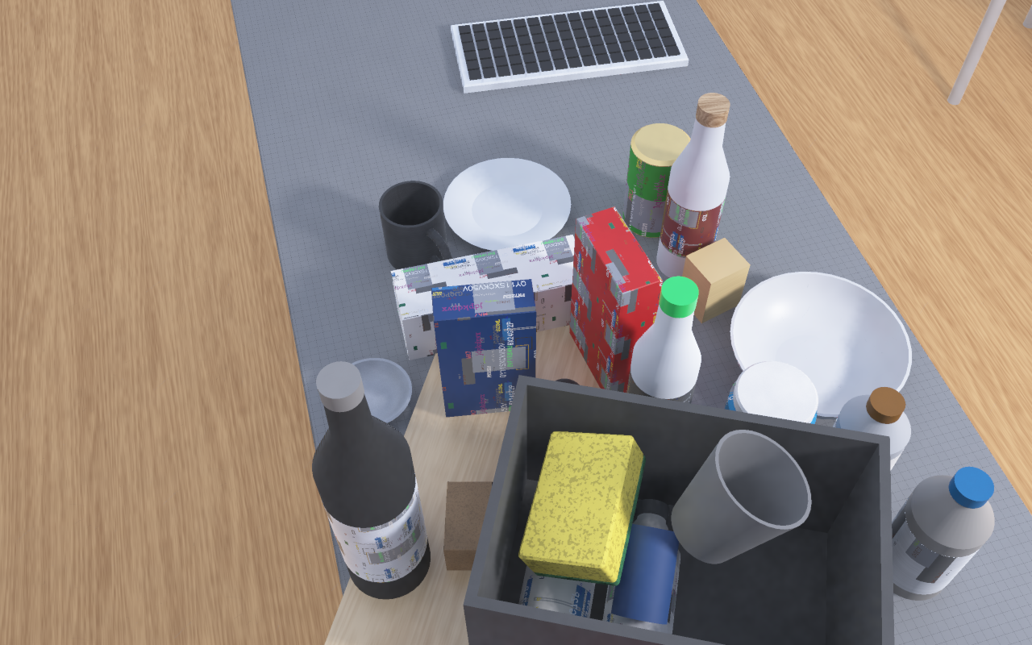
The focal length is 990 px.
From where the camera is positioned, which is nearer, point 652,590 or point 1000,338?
point 652,590

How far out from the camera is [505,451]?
77.7 cm

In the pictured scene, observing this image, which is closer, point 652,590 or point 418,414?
point 652,590

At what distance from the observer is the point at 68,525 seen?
1.675 meters

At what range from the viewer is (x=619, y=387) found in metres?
0.984

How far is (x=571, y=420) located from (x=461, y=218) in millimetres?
377

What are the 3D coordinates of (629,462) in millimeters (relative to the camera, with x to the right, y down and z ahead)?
(90, 111, 782)

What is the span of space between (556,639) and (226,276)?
1450 mm

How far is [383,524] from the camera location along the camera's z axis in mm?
763

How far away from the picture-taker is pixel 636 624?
80.4cm

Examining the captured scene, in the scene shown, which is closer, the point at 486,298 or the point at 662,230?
the point at 486,298

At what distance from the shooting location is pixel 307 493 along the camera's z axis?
170.5 centimetres

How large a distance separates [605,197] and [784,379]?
38.3 centimetres

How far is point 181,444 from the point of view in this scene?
1.766 meters

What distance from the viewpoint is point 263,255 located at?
79.79 inches

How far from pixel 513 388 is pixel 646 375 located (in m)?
0.159

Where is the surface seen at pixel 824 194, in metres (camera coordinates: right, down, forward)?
(0.661, -0.274, 2.113)
